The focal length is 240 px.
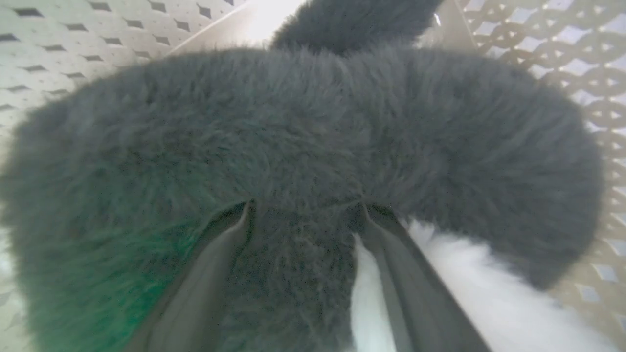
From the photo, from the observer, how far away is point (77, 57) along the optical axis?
111mm

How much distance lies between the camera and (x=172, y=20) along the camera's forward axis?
118 mm

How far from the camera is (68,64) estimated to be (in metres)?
0.111

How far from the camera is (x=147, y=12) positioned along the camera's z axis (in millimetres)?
108

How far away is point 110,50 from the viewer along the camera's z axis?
0.117 m

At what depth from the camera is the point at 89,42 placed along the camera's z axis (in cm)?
10.7

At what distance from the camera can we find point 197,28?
0.127 meters

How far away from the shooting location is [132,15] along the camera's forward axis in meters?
0.106
